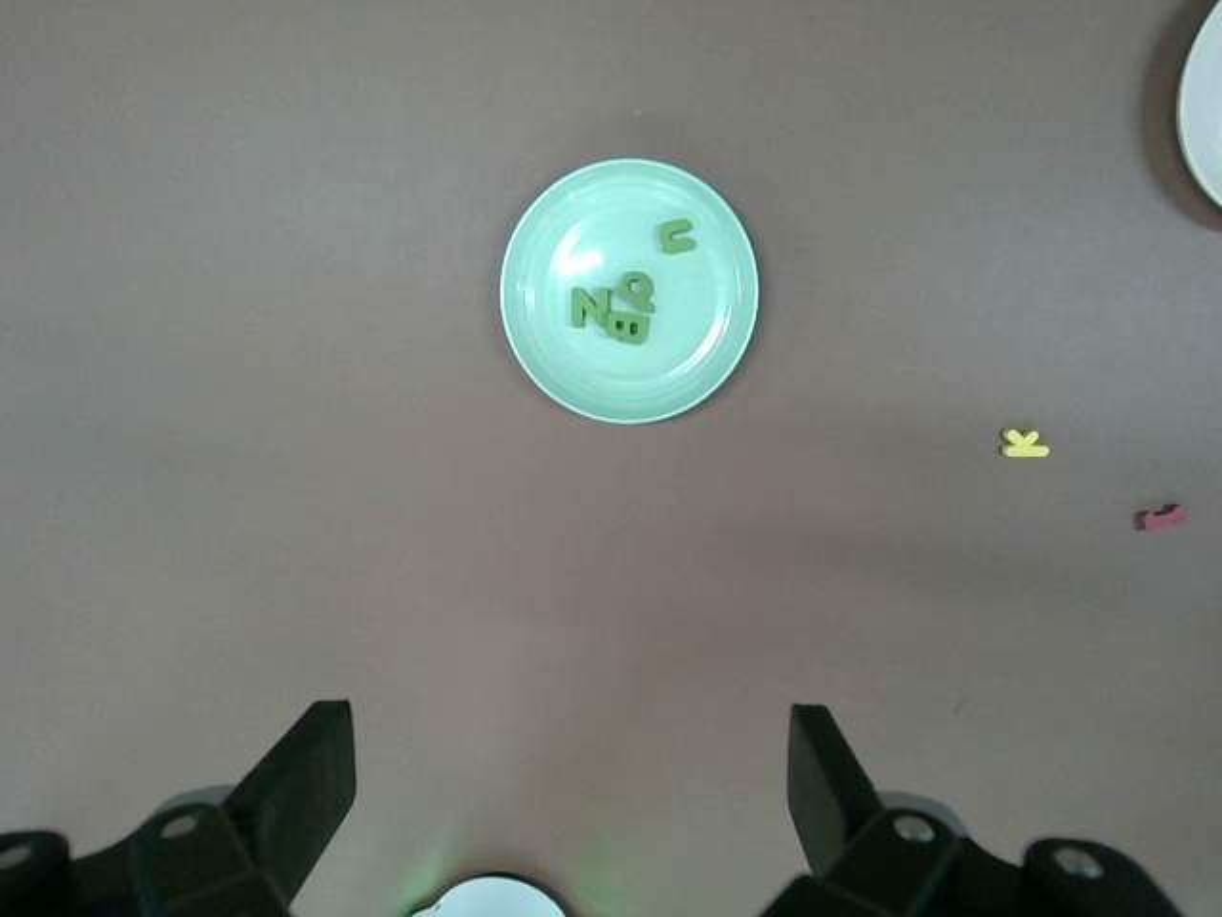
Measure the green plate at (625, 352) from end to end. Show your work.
Real span ~ 19.9 cm
Edges: (629, 161), (629, 423)
Span in pixels = 423 - 161 = 262 px
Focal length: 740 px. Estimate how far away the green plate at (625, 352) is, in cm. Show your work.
Depth = focal length * real span / span in pixels = 740 * 19.9 / 262 = 56.2 cm
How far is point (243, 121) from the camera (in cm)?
58.4
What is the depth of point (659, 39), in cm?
55.5
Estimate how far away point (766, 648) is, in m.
0.651
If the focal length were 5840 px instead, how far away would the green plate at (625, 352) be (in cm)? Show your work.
Depth = focal length * real span / span in pixels = 5840 * 19.9 / 262 = 443.6 cm
